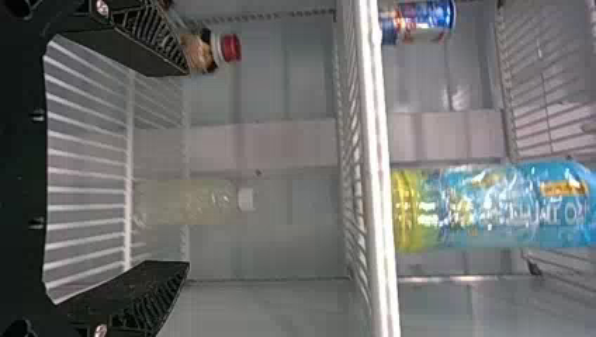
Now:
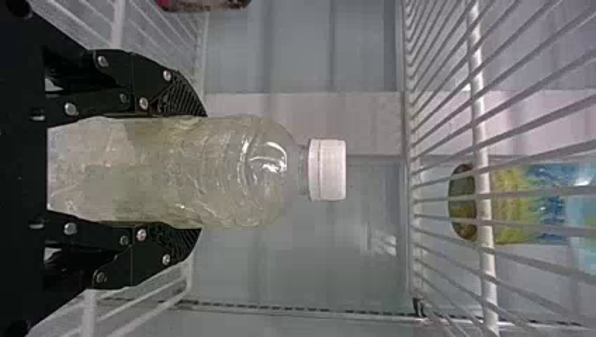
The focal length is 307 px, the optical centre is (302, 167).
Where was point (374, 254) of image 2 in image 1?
[322, 238]
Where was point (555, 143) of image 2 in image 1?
[445, 151]
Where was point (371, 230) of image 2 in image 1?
[320, 221]
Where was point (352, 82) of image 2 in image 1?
[301, 111]
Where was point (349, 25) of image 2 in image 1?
[297, 68]
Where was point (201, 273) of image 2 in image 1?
[198, 259]
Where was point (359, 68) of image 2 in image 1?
[306, 100]
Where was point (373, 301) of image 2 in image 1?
[322, 270]
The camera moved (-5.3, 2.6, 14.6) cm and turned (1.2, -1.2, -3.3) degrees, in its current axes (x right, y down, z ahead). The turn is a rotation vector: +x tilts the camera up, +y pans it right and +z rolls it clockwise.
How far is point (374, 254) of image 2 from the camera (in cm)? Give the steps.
In image 1: (322, 238)
Lens distortion: small
With the camera's turn undone = (322, 238) rotated by (-1.2, 1.2, 3.3) degrees = (324, 246)
Parallax in x = 324 - 374 = -50 px
Pixels from centre = 324 - 302 = 22 px
Depth = (focal length * move right - pixels from centre * move ahead) / parallax = (307 * (-5.3) - 22 * 14.6) / (-50) = (-1627.1 - 321.2) / (-50) = -1948.3 / (-50) = 39.0 cm
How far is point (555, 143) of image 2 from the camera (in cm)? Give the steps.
In image 1: (445, 151)
Lens distortion: small
With the camera's turn undone = (445, 151) rotated by (-1.2, 1.2, 3.3) degrees = (453, 166)
Parallax in x = 453 - 555 = -102 px
Pixels from centre = 453 - 302 = 151 px
Depth = (focal length * move right - pixels from centre * move ahead) / parallax = (307 * (-5.3) - 151 * 14.6) / (-102) = (-1627.1 - 2204.6) / (-102) = -3831.7 / (-102) = 37.6 cm
